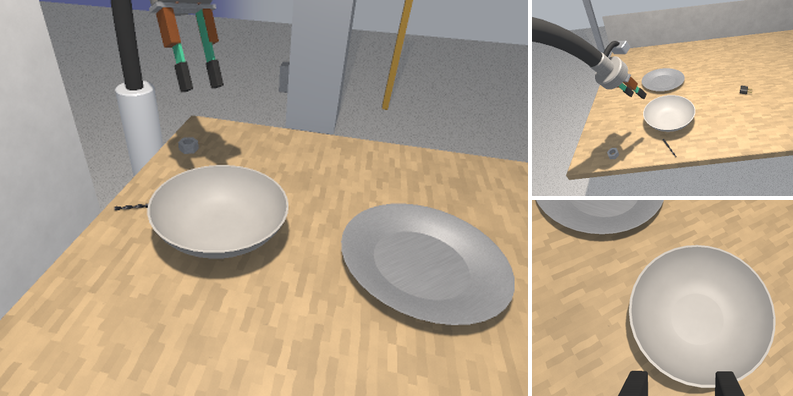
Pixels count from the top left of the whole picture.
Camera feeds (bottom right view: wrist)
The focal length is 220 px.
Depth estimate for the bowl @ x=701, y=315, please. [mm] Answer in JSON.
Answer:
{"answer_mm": 324}
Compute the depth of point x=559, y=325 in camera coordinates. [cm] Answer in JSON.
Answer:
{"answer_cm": 31.1}
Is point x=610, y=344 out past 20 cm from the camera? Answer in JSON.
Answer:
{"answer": true}
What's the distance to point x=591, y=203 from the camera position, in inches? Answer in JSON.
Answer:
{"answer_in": 15.2}
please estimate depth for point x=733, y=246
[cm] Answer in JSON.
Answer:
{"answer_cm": 37.9}
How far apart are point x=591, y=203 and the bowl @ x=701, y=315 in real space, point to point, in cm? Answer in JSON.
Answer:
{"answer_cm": 26.4}
